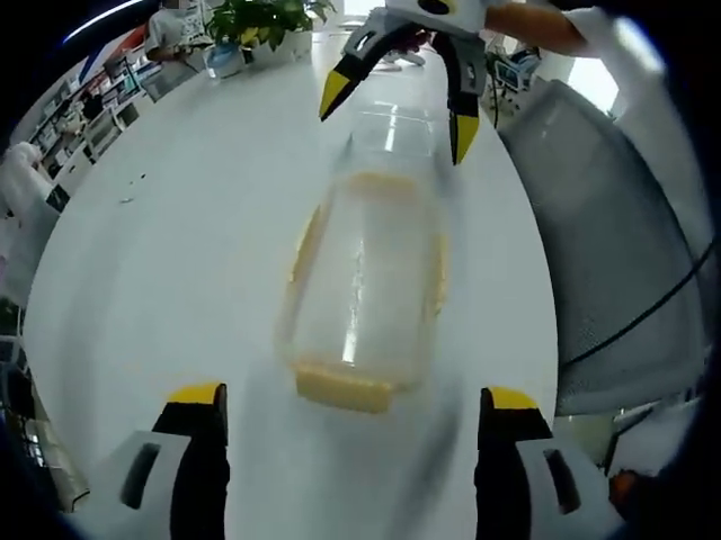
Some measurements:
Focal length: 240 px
camera-to-white bench at (169, 259) distance: 0.192m.
range offset the surface at (222, 138) behind the surface at (338, 477): 0.161m.
the surface at (332, 325) or the surface at (355, 210) farther away: The surface at (355, 210).
the surface at (327, 111) camera range: 0.175m.
